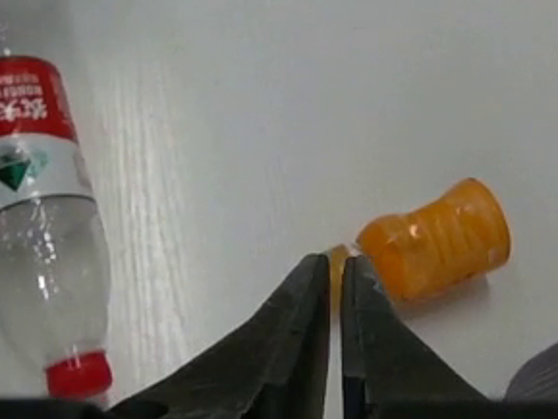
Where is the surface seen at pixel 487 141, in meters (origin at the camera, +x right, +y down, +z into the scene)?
(0.156, -0.051, 0.553)

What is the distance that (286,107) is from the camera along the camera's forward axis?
1.742 ft

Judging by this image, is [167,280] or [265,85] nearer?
[167,280]

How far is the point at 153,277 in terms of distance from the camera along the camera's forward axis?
471 millimetres

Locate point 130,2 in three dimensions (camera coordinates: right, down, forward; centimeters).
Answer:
(-10.3, -14.5, 53.8)

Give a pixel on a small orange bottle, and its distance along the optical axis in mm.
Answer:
(435, 242), 451 mm

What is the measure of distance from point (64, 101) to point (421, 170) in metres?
0.242

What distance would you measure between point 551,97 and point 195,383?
554mm

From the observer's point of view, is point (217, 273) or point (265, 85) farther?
point (265, 85)

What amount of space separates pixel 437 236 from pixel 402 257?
0.081ft

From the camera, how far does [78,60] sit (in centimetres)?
51.4

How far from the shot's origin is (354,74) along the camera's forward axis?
55.3 centimetres

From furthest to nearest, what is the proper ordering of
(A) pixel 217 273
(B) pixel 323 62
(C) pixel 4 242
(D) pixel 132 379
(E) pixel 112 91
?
(B) pixel 323 62
(E) pixel 112 91
(A) pixel 217 273
(D) pixel 132 379
(C) pixel 4 242

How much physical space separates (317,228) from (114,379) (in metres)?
0.155

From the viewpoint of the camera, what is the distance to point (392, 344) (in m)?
0.099

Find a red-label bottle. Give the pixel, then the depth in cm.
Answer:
(20,199), 41.3 cm

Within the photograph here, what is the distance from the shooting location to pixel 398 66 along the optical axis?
0.562 meters

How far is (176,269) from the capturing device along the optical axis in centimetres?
47.5

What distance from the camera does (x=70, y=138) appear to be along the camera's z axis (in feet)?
1.450
